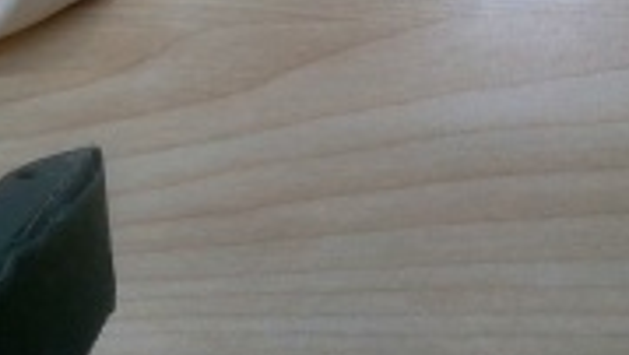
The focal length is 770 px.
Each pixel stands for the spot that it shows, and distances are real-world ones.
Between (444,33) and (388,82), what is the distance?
0.73 inches

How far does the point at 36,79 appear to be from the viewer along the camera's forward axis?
18.0 centimetres

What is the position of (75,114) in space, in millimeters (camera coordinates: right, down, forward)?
(-53, -14, 170)

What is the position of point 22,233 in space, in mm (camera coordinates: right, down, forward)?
(-29, 6, 76)

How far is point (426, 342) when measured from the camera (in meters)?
0.124

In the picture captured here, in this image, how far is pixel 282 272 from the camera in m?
0.137

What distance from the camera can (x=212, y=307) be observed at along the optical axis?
135 mm

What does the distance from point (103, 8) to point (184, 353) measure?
10.0 cm

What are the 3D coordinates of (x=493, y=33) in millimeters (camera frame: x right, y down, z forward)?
(39, -31, 164)

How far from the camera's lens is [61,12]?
7.64 inches

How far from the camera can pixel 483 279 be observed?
12.9 cm

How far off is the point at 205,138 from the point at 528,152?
65 mm

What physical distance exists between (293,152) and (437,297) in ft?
0.141

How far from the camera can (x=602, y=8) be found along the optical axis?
0.164 m

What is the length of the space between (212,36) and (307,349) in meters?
0.083

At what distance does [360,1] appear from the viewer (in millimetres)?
178

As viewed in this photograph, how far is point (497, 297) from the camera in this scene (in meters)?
0.127
